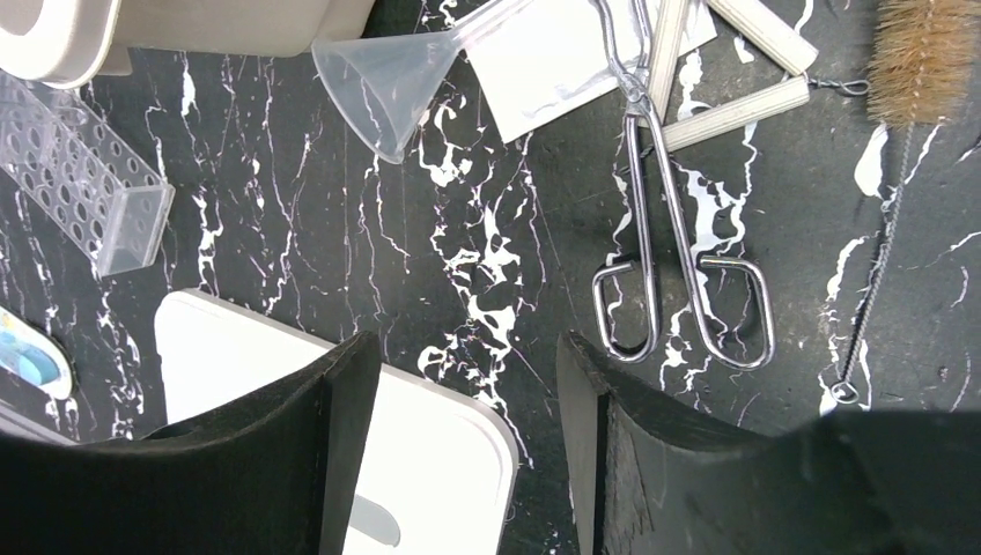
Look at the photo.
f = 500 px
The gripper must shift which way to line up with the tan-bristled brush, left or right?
The tan-bristled brush? right.
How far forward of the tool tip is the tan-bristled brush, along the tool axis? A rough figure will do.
I'd say 3 inches.
